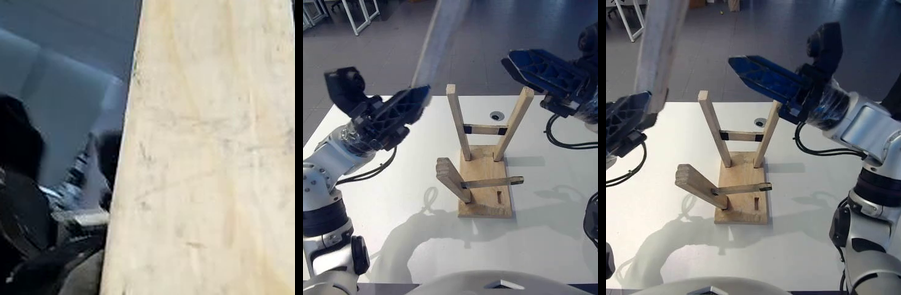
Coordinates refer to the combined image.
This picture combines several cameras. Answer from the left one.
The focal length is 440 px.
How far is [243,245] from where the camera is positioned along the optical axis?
0.249 feet

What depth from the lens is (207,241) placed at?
0.077 m

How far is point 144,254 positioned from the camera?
3.06 inches

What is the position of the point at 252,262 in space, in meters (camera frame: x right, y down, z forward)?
(0.018, 0.020, 0.073)

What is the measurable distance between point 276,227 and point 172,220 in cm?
2.0

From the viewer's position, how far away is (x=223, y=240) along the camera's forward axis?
0.077m

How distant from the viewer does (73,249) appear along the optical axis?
81mm

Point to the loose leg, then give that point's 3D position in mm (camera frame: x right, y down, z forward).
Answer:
(220, 144), at (15, -1, 91)

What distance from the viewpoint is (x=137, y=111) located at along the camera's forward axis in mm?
100

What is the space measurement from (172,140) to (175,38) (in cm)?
2.9

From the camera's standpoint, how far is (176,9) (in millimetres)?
115

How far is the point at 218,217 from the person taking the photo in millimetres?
81

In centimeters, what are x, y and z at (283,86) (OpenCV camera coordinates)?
(3.0, -1.4, 9.8)
